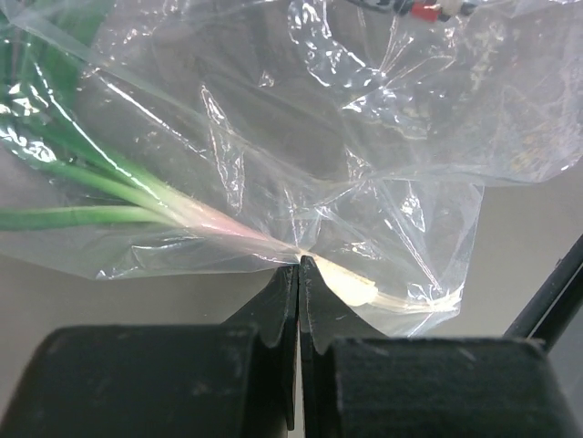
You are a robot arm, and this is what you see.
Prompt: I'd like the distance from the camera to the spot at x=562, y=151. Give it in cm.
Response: 29.6

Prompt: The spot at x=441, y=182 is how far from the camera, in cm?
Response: 24.1

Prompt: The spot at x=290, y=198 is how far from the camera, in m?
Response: 0.187

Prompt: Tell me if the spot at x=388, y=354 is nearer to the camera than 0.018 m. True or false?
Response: false

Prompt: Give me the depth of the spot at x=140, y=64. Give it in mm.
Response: 165

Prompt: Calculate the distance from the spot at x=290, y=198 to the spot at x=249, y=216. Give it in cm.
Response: 2.4

